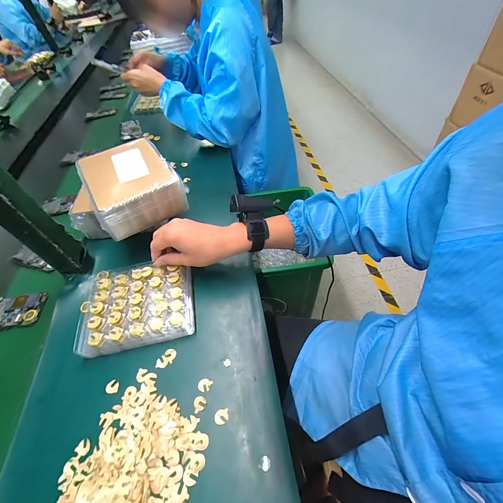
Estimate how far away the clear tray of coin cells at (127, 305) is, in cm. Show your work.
Endpoints: (79, 318), (193, 297)
Real size ≈ 19.8 cm
Size in pixels = √((193 - 79)² + (318 - 297)²) = 116 px
Focal length ≈ 260 px
Distance from the camera = focal length · real size / size in pixels = 260 · 19.8 / 116 = 44.4 cm
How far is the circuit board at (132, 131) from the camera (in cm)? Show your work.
Endpoints: (120, 131), (142, 132)
Real size ≈ 7.3 cm
Size in pixels = √((142 - 120)² + (132 - 131)²) = 22 px
Distance from the camera = focal length · real size / size in pixels = 260 · 7.3 / 22 = 86.3 cm
